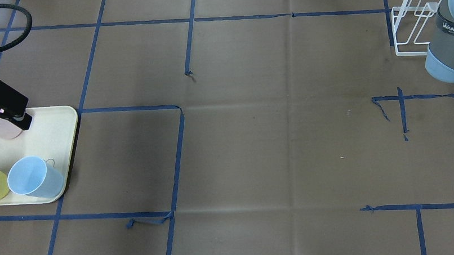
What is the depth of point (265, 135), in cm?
85.8
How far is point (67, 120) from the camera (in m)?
0.90
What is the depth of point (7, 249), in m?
0.79
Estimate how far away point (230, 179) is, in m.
0.82
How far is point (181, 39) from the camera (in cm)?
97.5
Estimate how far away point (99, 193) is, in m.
0.82
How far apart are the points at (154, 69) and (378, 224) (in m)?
0.61
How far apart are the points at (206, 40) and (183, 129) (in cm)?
23.4
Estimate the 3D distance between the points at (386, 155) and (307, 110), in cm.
19.3
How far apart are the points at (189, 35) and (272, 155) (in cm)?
38.0
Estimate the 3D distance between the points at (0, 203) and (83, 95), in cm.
27.7
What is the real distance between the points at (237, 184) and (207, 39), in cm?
37.4
